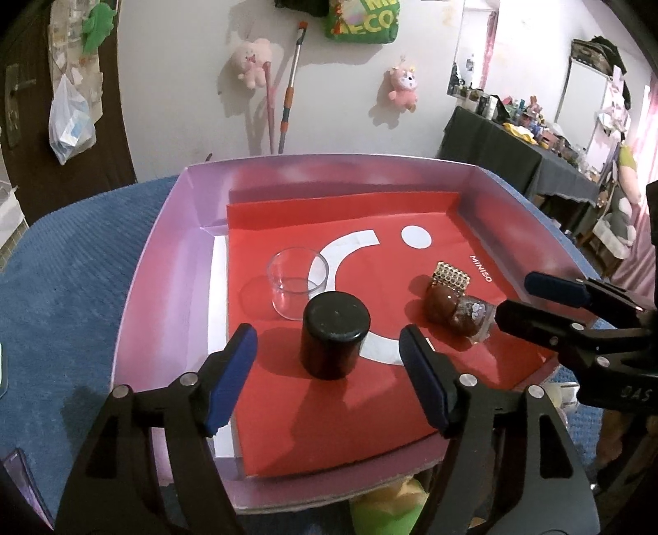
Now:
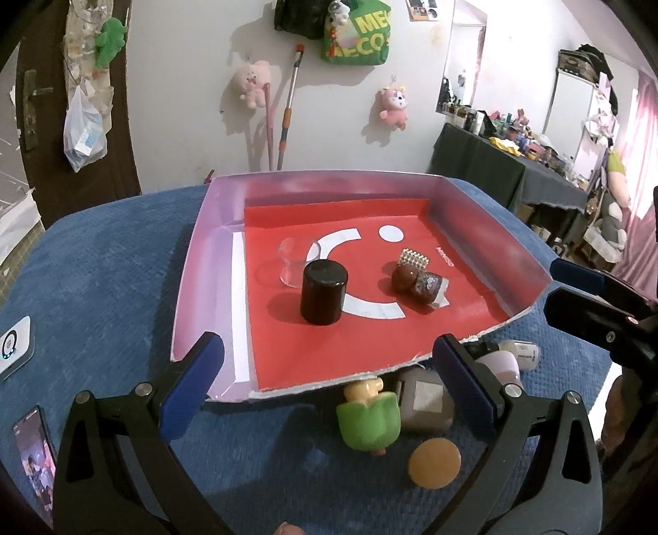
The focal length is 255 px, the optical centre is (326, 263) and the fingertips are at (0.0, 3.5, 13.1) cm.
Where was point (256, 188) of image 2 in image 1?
[245, 178]
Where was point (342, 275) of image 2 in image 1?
[361, 320]
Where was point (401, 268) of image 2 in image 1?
[436, 291]
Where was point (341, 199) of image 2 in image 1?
[353, 192]
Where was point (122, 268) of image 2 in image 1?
[86, 285]
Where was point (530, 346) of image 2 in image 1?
[574, 389]
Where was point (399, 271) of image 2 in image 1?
[434, 295]
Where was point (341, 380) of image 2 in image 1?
[363, 490]
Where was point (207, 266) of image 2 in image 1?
[178, 281]
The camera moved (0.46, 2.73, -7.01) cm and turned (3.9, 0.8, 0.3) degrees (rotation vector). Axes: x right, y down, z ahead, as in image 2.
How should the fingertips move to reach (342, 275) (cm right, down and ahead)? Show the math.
Same point in image 1: (361, 320)
Lens distortion: small
With the camera's turn undone = (361, 320) rotated by (-3.9, -0.8, -0.3) degrees = (358, 338)
Parallax in y = 338 - 275 = 63 px
Pixels from centre = 338 - 263 = 75 px
Depth = (focal length × move down - pixels from centre × move ahead) / parallax = (255 × 2.73 - 75 × (-7.01)) / 63 = (696.15 - (-525.75)) / 63 = 1221.9 / 63 = 19.4 cm
Right of the camera = (x - centre x) × depth / focal length = (342 - 326) × 19.4 / 255 = 1.2 cm
Down from the camera = (y - centre y) × depth / focal length = (275 - 263) × 19.4 / 255 = 0.9 cm
From the fingertips = (right, down, depth) - fingertips = (1.2, 0.9, 19.4) - (0.0, 3.5, 13.1) = (1.2, -2.6, 6.3) cm
Between the fingers? no
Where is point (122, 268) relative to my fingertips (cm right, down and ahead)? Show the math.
Same point in image 1: (86, 285)
Lens distortion: too large to triangulate
Depth by eye ≈ 22.6 cm
Right of the camera ≈ -23.8 cm
Down from the camera ≈ 0.6 cm
From the fingertips = (right, down, depth) - fingertips = (-23.8, 0.6, 22.6) - (0.0, 3.5, 13.1) = (-23.8, -2.9, 9.5) cm
Between the fingers? no
